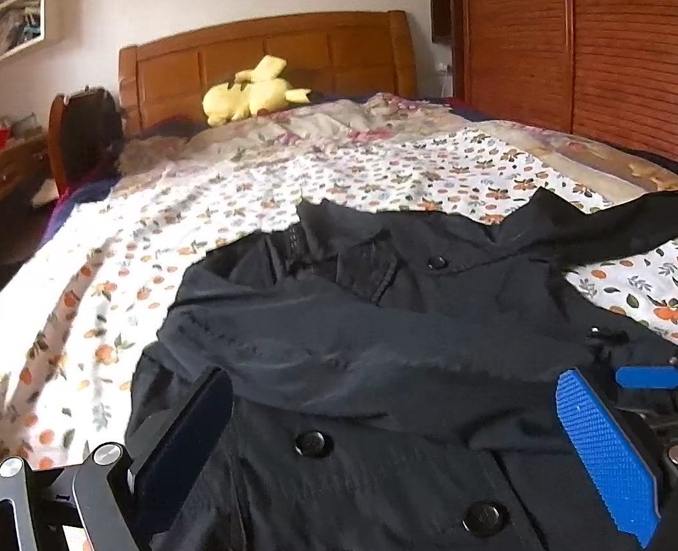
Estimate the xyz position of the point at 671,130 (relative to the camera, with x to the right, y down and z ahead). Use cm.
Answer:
(78.4, -34.7, 65.6)

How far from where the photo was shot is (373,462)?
0.247 metres

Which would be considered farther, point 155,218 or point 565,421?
point 155,218

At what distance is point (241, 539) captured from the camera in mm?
205

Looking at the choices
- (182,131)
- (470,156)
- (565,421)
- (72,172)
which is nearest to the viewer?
(565,421)

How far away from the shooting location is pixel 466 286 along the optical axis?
1.402ft

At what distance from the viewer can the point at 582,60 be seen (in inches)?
34.48

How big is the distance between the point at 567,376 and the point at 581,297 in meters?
0.341

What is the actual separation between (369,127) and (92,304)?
1.188 m

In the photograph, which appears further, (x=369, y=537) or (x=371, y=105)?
(x=371, y=105)

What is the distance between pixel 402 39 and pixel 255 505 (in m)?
2.083

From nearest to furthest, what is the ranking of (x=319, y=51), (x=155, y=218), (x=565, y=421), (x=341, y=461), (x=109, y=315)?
1. (x=565, y=421)
2. (x=341, y=461)
3. (x=109, y=315)
4. (x=155, y=218)
5. (x=319, y=51)

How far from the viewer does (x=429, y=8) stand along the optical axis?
1.775 metres

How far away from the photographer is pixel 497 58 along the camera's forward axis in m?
1.299

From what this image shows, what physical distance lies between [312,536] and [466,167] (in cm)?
81.5

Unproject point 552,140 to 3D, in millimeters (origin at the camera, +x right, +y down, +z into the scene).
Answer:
(502, -323, 813)

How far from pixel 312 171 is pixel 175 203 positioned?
0.328 metres

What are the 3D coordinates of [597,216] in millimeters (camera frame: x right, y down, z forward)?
(365, -82, 477)

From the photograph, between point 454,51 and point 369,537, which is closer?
point 369,537

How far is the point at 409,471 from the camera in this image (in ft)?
0.768

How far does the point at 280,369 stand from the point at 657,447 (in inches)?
11.98

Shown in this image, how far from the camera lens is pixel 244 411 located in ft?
0.995

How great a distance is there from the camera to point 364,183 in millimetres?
817
